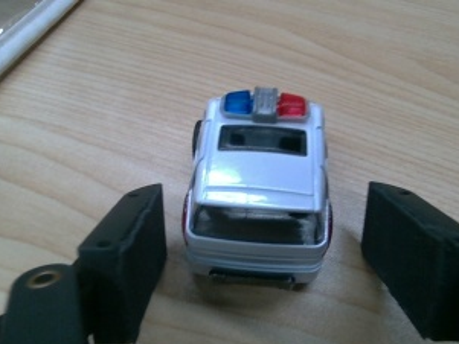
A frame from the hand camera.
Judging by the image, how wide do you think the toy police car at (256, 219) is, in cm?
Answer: About 3.2 centimetres.
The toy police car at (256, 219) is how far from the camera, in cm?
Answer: 8.2 centimetres.
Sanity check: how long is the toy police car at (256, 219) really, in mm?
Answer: It's 51 millimetres long.
